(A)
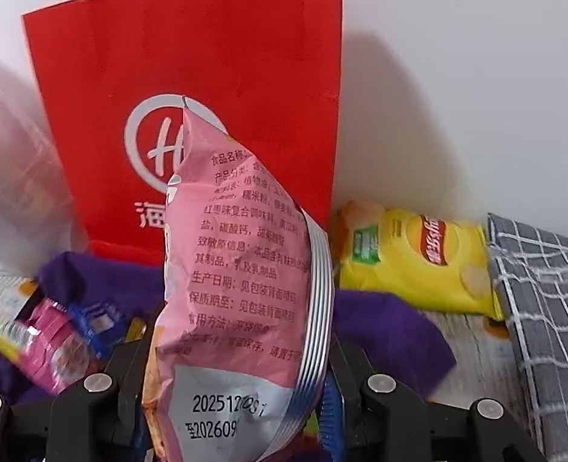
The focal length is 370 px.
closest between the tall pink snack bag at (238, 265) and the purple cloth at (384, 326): The tall pink snack bag
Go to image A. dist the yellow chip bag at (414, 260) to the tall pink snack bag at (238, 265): 291 mm
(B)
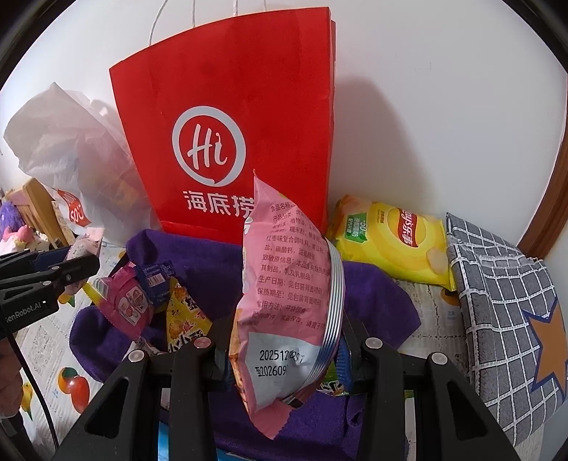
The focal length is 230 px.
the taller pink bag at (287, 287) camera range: 76 mm
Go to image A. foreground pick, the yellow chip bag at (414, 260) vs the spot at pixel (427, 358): The spot at pixel (427, 358)
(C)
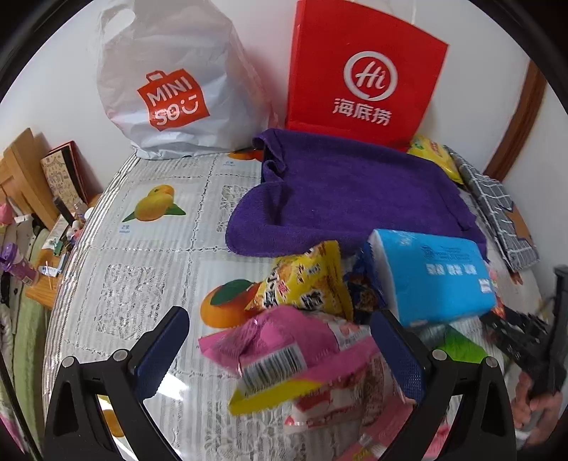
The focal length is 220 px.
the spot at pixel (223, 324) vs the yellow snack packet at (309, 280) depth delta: 25 mm
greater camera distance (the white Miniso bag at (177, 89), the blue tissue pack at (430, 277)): The white Miniso bag
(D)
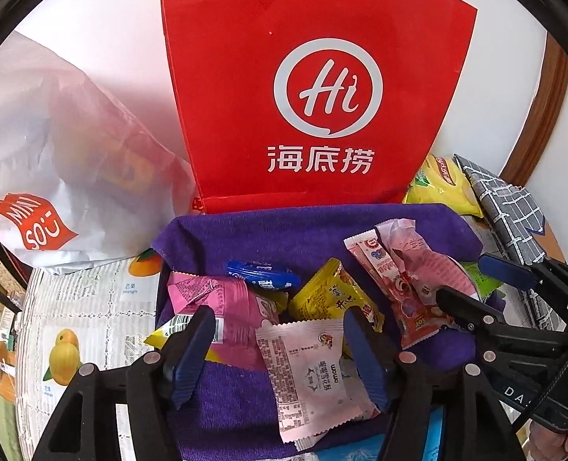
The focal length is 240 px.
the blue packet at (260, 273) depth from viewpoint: 171 mm
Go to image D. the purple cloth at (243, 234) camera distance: 240 mm
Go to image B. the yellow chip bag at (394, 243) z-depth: 250 mm
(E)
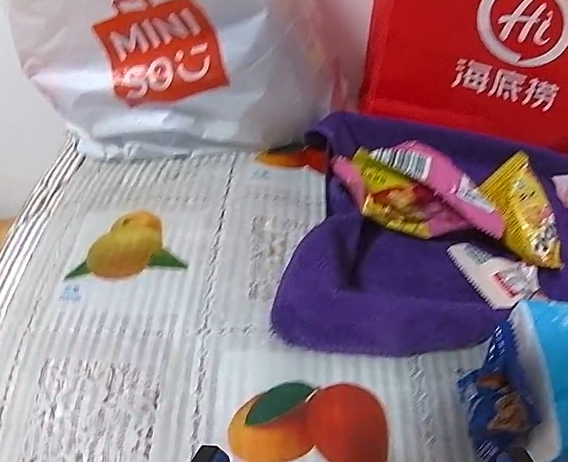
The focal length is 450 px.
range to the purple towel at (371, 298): 228 mm
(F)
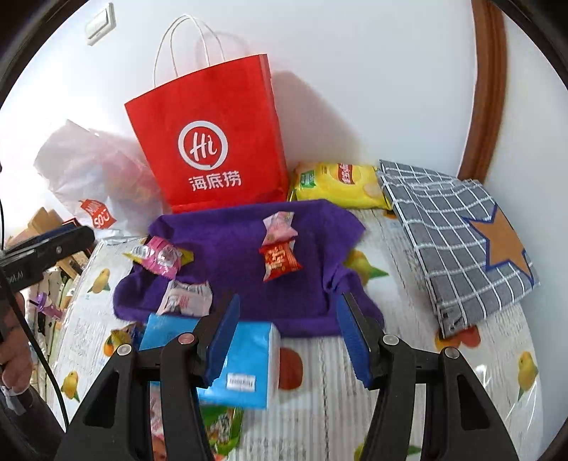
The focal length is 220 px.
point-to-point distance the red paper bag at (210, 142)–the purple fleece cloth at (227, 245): 169 mm
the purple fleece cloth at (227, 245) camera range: 354 mm
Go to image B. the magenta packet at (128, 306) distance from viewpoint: 176 mm
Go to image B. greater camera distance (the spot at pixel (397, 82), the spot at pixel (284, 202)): The spot at pixel (397, 82)
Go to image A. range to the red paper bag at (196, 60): 210 mm
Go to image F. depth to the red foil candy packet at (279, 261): 292 mm
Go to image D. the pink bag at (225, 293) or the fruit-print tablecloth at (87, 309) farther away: The fruit-print tablecloth
